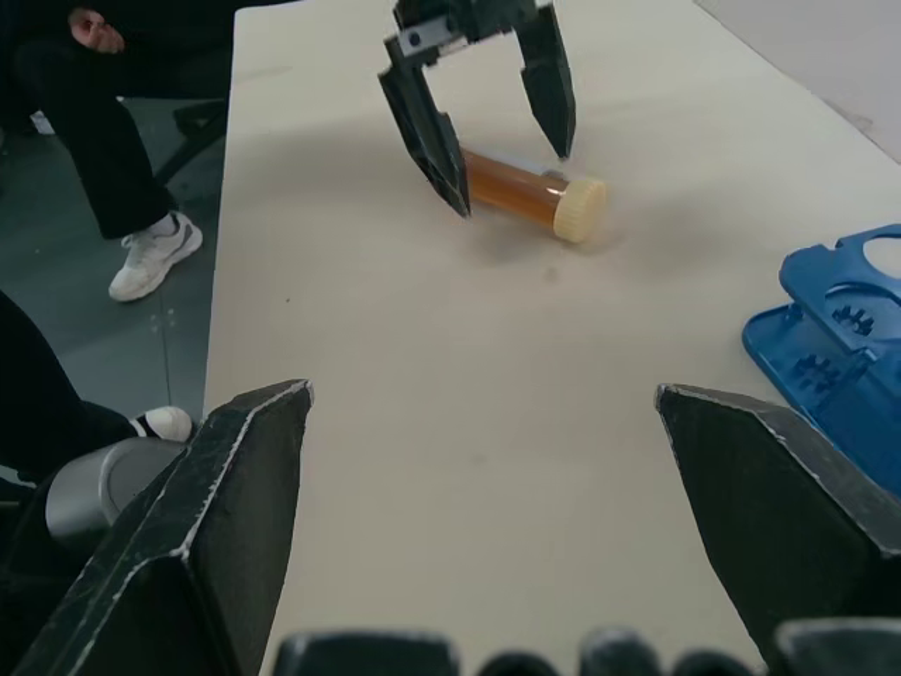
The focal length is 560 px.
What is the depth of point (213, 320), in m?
0.277
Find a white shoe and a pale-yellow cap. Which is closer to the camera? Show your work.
White shoe: pixel (155, 254), depth ≈ 135.3 cm
Pale-yellow cap: pixel (580, 207), depth ≈ 27.1 cm
Comparison: 27.1 < 135.3
Answer: pale-yellow cap
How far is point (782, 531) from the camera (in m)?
0.068
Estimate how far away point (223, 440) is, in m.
0.068
